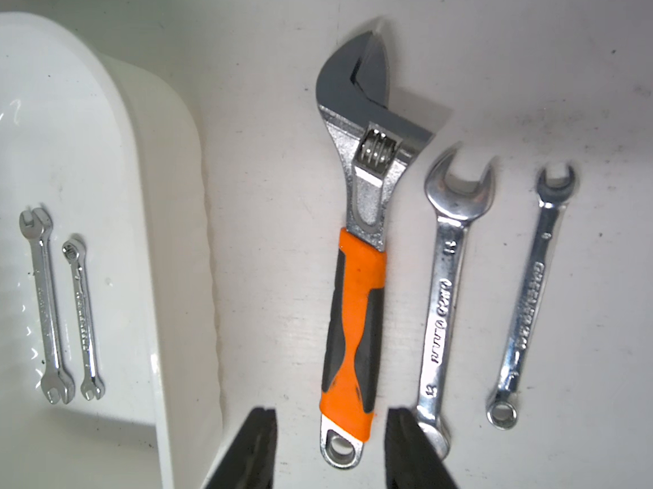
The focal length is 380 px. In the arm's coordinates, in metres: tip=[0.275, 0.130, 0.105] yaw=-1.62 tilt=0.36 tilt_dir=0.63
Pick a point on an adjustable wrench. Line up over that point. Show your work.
Adjustable wrench: pixel (355, 298)
Spot straight below the gripper: (366, 294)
Offset right in the picture ≈ -0.006 m
Offset up in the picture ≈ -0.002 m
Picture right, in the arm's axes = (cos(yaw), sin(yaw)) = (cos(-1.62), sin(-1.62)) = (-0.049, -0.999)
Picture up, in the arm's axes = (-sin(yaw), cos(yaw)) = (0.999, -0.049)
Move = offset right × picture right + offset up × picture up = -0.006 × (-0.049, -0.999) + (-0.002) × (0.999, -0.049) = (-0.002, 0.006) m
Target = tip + move = (0.275, 0.130) + (-0.002, 0.006) = (0.273, 0.136) m
Length of the move = √((-0.002)² + 0.006²) = 0.006 m
Lined up before the move (within 0.02 m)? 0.006 < 0.02, so yes
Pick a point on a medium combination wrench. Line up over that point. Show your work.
Medium combination wrench: pixel (443, 285)
Spot straight below the gripper: (366, 294)
Offset right in the picture ≈ 0.035 m
Offset up in the picture ≈ 0.004 m
Picture right, in the arm's axes = (cos(yaw), sin(yaw)) = (cos(-1.62), sin(-1.62)) = (-0.049, -0.999)
Picture up, in the arm's axes = (-sin(yaw), cos(yaw)) = (0.999, -0.049)
Move = offset right × picture right + offset up × picture up = 0.035 × (-0.049, -0.999) + 0.004 × (0.999, -0.049) = (0.002, -0.035) m
Target = tip + move = (0.275, 0.130) + (0.002, -0.035) = (0.277, 0.095) m
Length of the move = √(0.002² + (-0.035)²) = 0.035 m
Lined up before the move (within 0.02 m)? 0.035 ≥ 0.02, so no
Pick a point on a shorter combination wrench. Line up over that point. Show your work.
Shorter combination wrench: pixel (532, 298)
Spot straight below the gripper: (366, 294)
Offset right in the picture ≈ 0.074 m
Offset up in the picture ≈ 0.001 m
Picture right, in the arm's axes = (cos(yaw), sin(yaw)) = (cos(-1.62), sin(-1.62)) = (-0.049, -0.999)
Picture up, in the arm's axes = (-sin(yaw), cos(yaw)) = (0.999, -0.049)
Move = offset right × picture right + offset up × picture up = 0.074 × (-0.049, -0.999) + 0.001 × (0.999, -0.049) = (-0.003, -0.074) m
Target = tip + move = (0.275, 0.130) + (-0.003, -0.074) = (0.272, 0.056) m
Length of the move = √((-0.003)² + (-0.074)²) = 0.074 m
Lined up before the move (within 0.02 m)? 0.074 ≥ 0.02, so no
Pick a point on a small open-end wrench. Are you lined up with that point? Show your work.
Small open-end wrench: pixel (46, 310)
Spot straight below the gripper: (366, 294)
Offset right in the picture ≈ -0.202 m
Offset up in the picture ≈ -0.035 m
Picture right, in the arm's axes = (cos(yaw), sin(yaw)) = (cos(-1.62), sin(-1.62)) = (-0.049, -0.999)
Picture up, in the arm's axes = (-sin(yaw), cos(yaw)) = (0.999, -0.049)
Move = offset right × picture right + offset up × picture up = -0.202 × (-0.049, -0.999) + (-0.035) × (0.999, -0.049) = (-0.025, 0.204) m
Target = tip + move = (0.275, 0.130) + (-0.025, 0.204) = (0.250, 0.334) m
Length of the move = √((-0.025)² + 0.204²) = 0.206 m
Lined up (within 0.02 m)? 0.206 ≥ 0.02, so no
